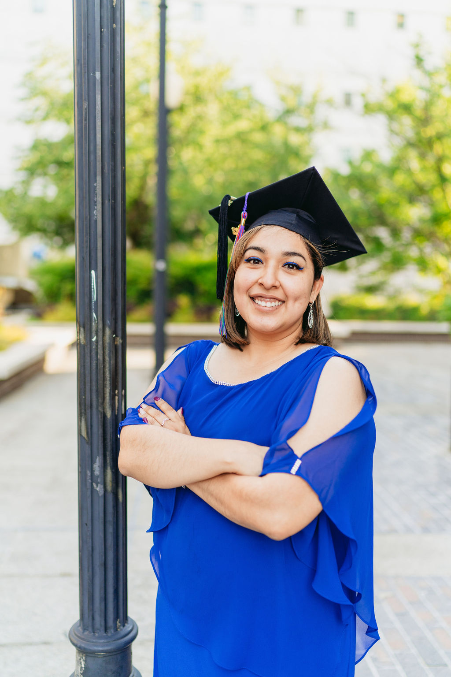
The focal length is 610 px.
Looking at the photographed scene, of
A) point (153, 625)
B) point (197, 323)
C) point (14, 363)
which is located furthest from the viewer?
point (197, 323)

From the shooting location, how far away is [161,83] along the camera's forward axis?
25.3 feet

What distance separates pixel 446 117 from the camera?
30.2 feet

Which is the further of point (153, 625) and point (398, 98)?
point (398, 98)

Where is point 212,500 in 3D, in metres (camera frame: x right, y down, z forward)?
(-0.04, 0.45, 1.69)

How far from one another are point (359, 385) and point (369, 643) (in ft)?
3.12

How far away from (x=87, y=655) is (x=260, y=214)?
1766 millimetres

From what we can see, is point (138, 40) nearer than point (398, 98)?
No

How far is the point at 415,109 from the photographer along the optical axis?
383 inches

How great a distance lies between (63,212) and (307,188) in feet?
60.5

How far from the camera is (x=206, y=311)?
16094mm

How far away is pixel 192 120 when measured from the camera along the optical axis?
18.2m

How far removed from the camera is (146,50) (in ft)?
57.0

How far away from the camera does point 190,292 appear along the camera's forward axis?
16.7 m

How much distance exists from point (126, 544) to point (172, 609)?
49 centimetres

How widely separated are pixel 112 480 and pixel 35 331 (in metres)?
11.6

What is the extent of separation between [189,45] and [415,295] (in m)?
9.96

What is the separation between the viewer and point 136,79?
17266mm

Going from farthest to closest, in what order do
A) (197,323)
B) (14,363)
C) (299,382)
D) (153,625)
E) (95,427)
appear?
(197,323)
(14,363)
(153,625)
(95,427)
(299,382)

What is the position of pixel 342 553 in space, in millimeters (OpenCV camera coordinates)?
(333, 611, 1743)

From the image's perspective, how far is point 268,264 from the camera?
70.3 inches

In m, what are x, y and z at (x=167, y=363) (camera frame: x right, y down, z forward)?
(-0.20, 0.09, 2.07)

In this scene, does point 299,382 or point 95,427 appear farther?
point 95,427
